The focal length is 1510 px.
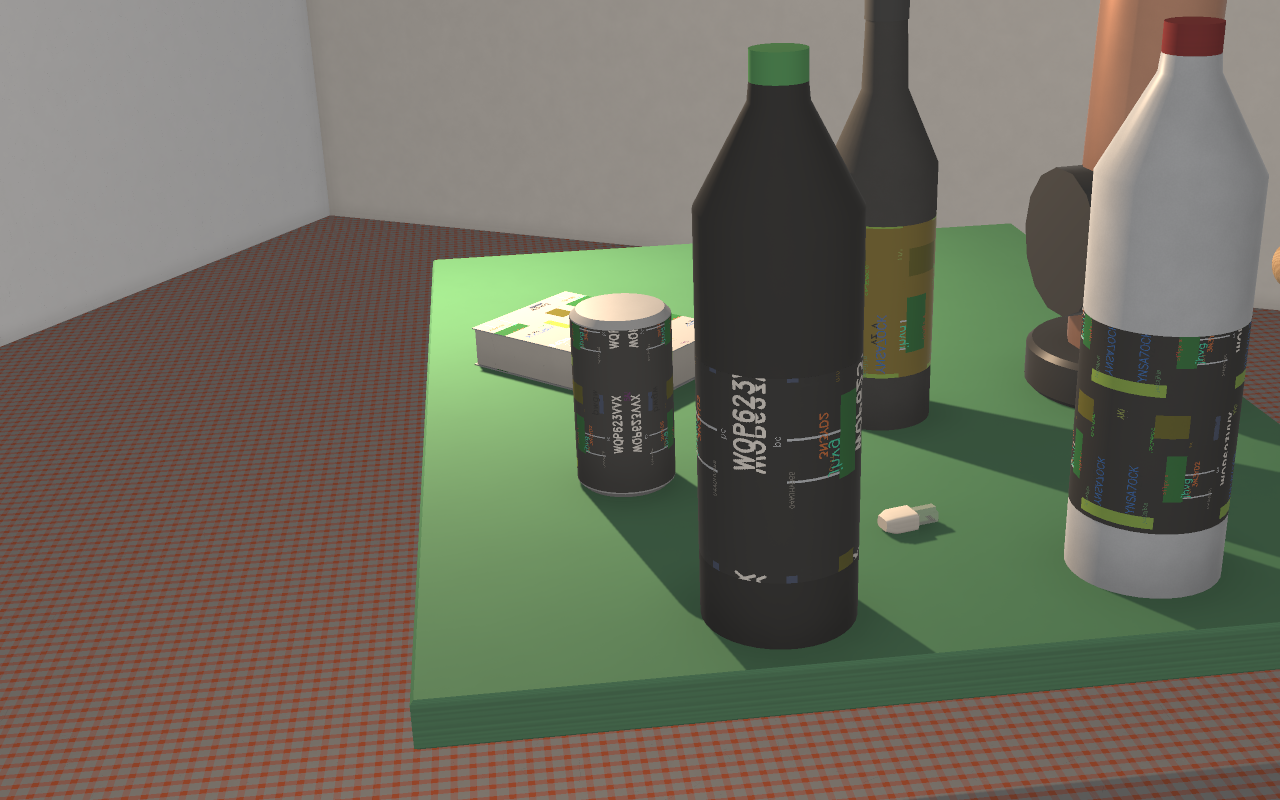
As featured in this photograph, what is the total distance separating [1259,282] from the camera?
4088 millimetres

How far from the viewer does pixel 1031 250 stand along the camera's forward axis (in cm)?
114.4

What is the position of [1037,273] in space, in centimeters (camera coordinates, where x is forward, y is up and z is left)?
(113.9, 9.5, -29.9)

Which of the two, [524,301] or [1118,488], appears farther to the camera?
[524,301]

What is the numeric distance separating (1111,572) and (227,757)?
176.9 centimetres

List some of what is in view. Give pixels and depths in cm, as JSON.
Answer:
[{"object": "can", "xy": [623, 393], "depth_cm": 96.3}, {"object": "plug", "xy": [907, 518], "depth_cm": 92.8}]

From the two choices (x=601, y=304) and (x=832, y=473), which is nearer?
(x=832, y=473)

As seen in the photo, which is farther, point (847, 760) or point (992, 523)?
point (847, 760)

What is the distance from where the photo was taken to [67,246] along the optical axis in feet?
14.229

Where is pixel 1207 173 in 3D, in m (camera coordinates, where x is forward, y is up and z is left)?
(0.762, 0.114, -0.286)

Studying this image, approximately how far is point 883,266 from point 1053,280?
0.517ft

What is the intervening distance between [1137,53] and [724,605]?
49.6 cm

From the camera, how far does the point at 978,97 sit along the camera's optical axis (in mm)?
4249

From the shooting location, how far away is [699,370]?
784 millimetres

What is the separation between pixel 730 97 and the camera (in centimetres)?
457.8

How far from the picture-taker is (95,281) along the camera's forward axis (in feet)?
14.602

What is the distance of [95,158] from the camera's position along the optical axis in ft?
14.396

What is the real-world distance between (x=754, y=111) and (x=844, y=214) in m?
0.067
